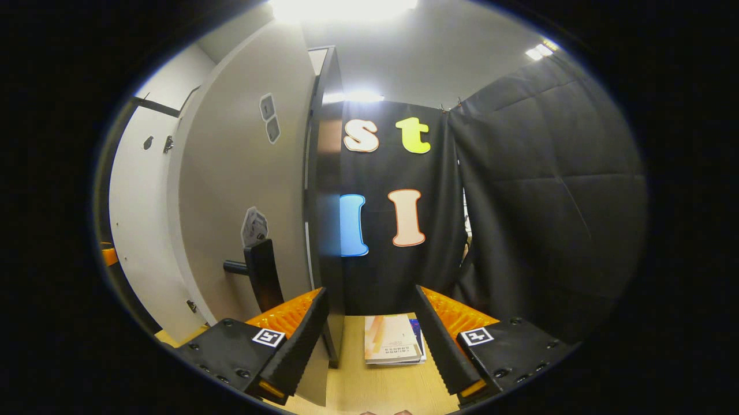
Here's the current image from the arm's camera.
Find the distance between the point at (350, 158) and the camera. Approximately 86.0 cm
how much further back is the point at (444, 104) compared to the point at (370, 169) Approximately 16.3 cm
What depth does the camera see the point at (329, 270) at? Approximately 39.9 cm
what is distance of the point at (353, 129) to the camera Approximately 87.1 cm
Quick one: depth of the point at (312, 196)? Approximately 29.2 cm
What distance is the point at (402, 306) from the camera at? Approximately 89.5 cm
